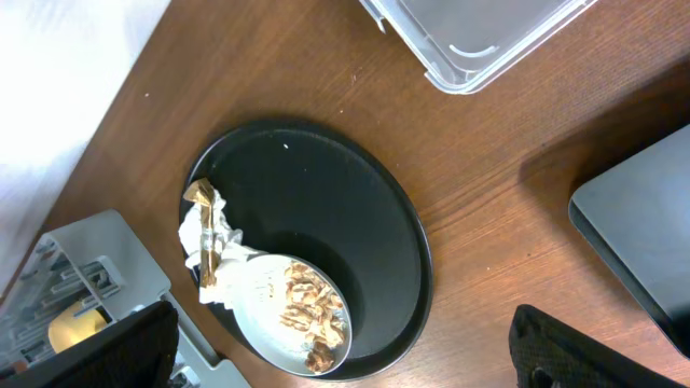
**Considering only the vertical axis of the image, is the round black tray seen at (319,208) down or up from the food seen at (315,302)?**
Up.

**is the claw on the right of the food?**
Yes.

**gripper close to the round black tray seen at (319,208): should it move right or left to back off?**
Right.

